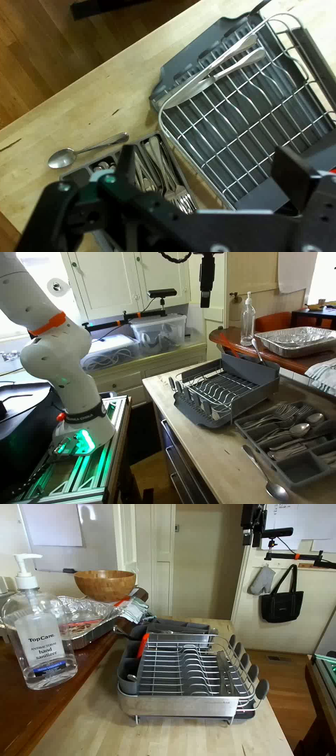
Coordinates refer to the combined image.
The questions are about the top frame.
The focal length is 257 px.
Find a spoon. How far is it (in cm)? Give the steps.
Position in the image: (89, 149)
Endpoints: (47, 164), (125, 132)
Span in the image = √((125 - 47)² + (164 - 132)²) = 84 px
Physical span ≈ 20.0 cm
Distance from the camera = focal length · physical span / span in the image = 257 · 20.0 / 84 = 61.2 cm
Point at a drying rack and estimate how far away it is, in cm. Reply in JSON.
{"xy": [243, 140], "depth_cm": 58.9}
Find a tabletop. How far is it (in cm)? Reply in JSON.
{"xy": [82, 111], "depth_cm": 59.1}
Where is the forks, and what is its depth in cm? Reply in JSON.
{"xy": [180, 198], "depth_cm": 60.6}
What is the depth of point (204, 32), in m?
0.55
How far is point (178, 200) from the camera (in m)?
0.61
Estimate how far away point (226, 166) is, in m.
0.60
